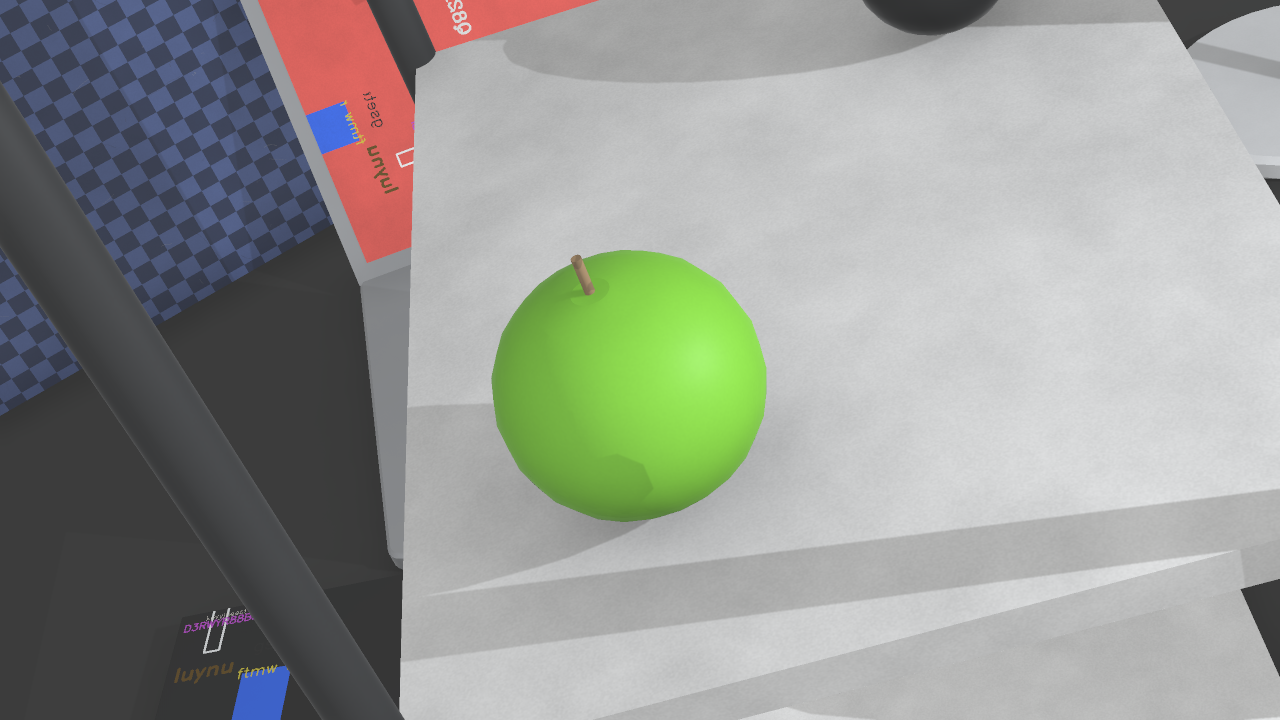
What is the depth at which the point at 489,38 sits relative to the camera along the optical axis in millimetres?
645

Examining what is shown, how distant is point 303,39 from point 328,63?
0.018 meters

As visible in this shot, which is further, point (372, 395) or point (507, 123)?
point (372, 395)

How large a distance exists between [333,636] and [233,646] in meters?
0.503

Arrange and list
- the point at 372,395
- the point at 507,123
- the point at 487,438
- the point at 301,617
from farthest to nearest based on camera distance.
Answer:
the point at 372,395 → the point at 507,123 → the point at 487,438 → the point at 301,617

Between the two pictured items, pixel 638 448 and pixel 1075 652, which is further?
pixel 1075 652

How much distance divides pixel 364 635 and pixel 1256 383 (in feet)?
1.670

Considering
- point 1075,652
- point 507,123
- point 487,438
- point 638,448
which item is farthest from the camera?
point 1075,652

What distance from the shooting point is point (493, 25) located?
3.305 ft

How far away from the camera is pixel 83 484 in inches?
39.47

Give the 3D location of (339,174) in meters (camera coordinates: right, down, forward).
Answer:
(-0.168, -0.104, 1.025)

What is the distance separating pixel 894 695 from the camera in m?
0.722

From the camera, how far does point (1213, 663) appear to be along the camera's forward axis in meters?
0.689

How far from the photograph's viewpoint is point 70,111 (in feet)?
3.307

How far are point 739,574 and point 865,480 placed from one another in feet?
0.126

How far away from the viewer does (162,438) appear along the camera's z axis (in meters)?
0.335

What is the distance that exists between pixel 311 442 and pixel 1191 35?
1.714 feet

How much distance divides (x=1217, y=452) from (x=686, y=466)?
118 mm

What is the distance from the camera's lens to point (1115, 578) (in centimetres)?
39.2

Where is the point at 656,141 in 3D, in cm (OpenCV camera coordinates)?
(0.5, -6.7, 56.7)

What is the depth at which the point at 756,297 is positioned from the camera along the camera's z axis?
1.631 feet

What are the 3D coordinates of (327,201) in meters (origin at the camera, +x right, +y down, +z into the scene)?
(-0.175, -0.089, 1.030)

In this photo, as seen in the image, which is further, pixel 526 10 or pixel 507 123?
pixel 526 10
